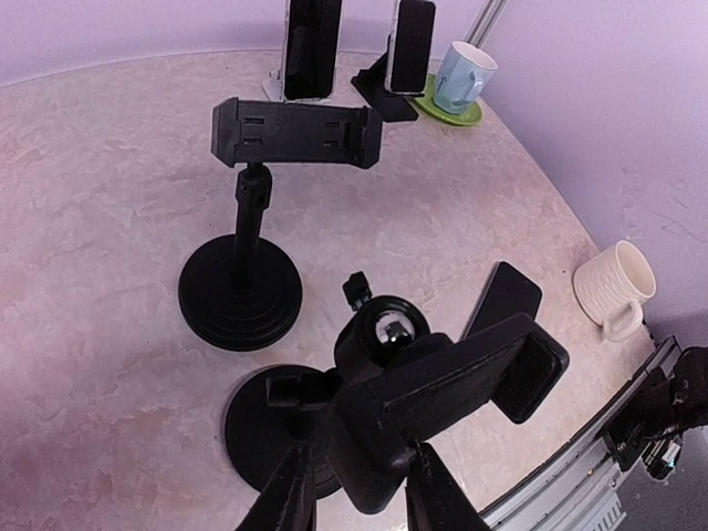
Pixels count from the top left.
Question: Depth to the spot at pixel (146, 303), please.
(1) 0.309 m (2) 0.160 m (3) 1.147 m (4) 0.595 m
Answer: 1

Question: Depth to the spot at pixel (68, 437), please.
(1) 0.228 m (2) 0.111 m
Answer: 1

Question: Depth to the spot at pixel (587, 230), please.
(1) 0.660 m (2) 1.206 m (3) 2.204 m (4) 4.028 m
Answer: 1

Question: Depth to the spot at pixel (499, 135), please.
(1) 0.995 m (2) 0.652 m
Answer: 2

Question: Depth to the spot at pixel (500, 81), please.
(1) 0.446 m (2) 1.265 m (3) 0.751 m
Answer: 3

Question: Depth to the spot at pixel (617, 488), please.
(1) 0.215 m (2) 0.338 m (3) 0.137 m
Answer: 2

